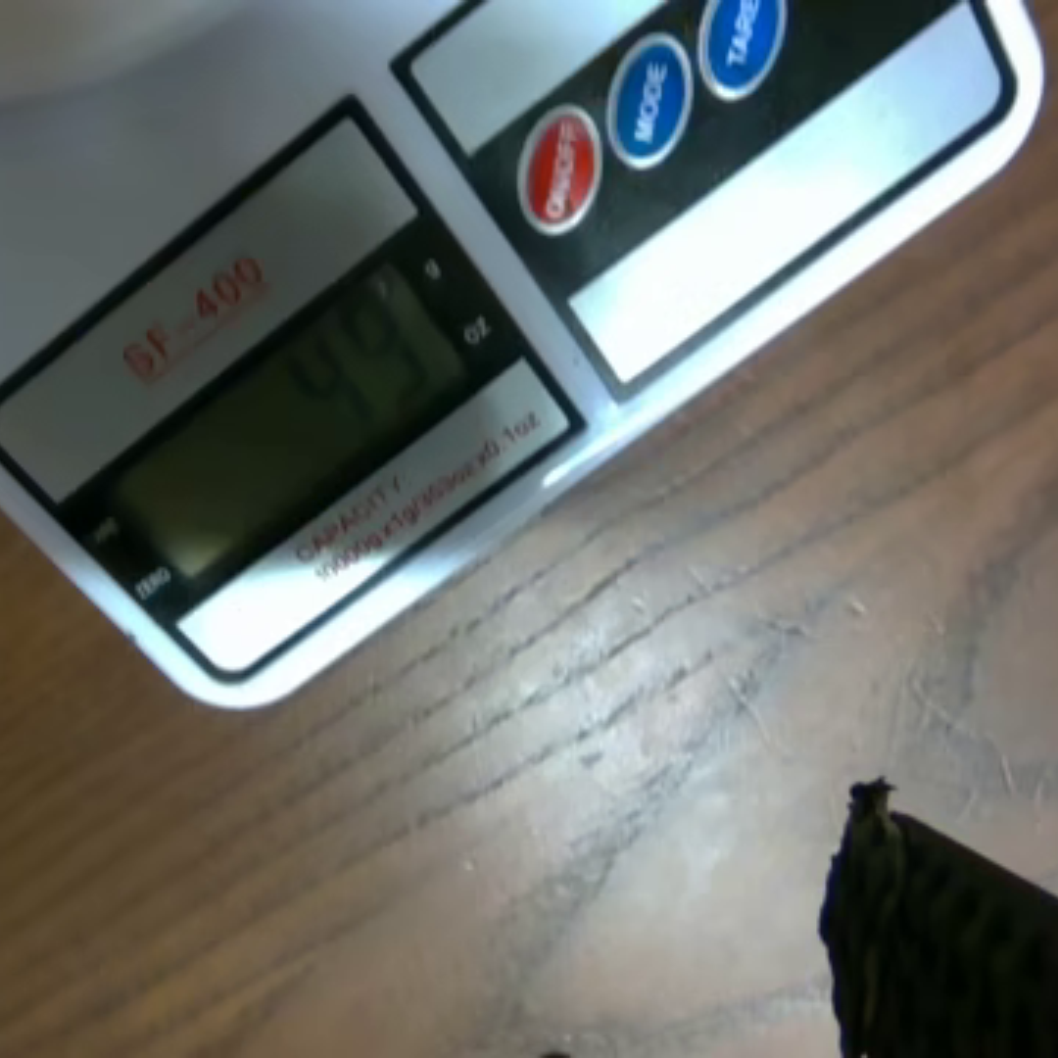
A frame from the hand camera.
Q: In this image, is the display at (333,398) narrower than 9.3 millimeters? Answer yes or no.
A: No
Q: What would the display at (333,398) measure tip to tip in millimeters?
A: 51
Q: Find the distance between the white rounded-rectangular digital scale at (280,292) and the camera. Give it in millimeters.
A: 129
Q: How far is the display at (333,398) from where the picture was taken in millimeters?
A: 135
